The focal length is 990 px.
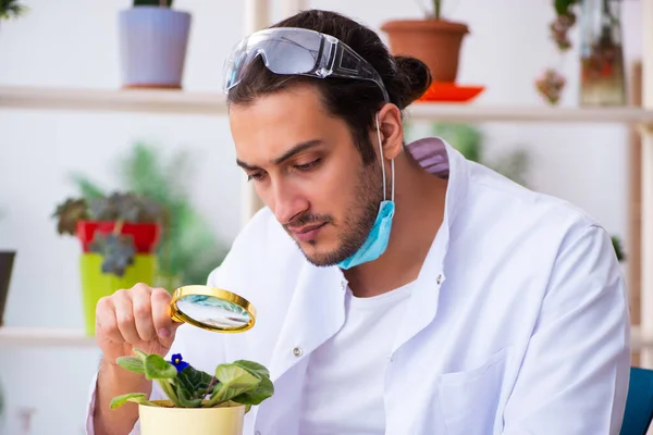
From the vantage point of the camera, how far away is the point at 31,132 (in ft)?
20.9

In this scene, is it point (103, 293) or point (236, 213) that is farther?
point (236, 213)

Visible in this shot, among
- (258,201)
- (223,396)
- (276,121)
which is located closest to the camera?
(223,396)

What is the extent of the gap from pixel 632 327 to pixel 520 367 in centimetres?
125

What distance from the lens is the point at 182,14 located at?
2.38 meters

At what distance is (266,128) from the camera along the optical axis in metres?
1.41

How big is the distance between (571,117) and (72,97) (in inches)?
46.3

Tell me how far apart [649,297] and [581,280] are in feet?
3.68

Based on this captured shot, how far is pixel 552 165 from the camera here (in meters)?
6.55

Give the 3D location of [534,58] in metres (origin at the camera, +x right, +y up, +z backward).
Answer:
(1.39, 1.06, -6.63)

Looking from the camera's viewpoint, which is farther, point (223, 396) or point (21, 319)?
point (21, 319)

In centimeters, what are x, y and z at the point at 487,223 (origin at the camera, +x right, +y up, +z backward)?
(25, -1, -156)

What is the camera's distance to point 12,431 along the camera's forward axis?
579 centimetres

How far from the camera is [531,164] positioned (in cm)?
632

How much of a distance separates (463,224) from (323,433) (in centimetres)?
40

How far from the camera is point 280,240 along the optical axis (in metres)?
1.73

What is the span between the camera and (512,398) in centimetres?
138

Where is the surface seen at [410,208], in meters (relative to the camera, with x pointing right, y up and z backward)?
(0.14, 0.02, -1.65)

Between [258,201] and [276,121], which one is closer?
[276,121]

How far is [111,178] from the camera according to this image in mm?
6375

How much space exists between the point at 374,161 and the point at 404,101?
0.15 metres

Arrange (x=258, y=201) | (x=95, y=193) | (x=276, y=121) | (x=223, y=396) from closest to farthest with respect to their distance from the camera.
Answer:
(x=223, y=396) → (x=276, y=121) → (x=258, y=201) → (x=95, y=193)

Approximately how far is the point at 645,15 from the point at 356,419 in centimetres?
140
